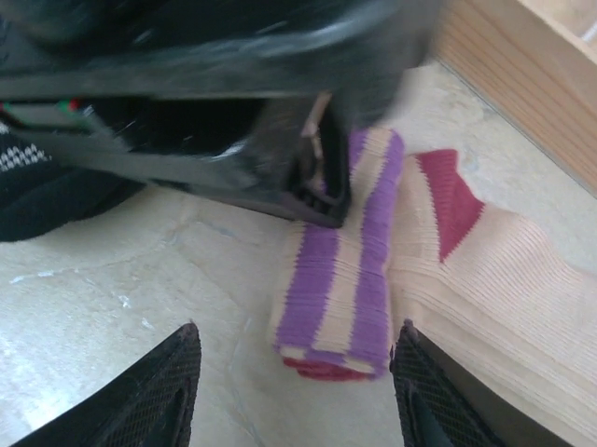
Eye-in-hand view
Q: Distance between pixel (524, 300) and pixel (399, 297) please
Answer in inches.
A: 2.6 inches
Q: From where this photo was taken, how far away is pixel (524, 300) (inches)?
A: 6.7 inches
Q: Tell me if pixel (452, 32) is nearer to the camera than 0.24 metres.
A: yes
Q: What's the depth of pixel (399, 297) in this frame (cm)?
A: 15.3 centimetres
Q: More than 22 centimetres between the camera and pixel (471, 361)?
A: no
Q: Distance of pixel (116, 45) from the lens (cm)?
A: 5.3 centimetres
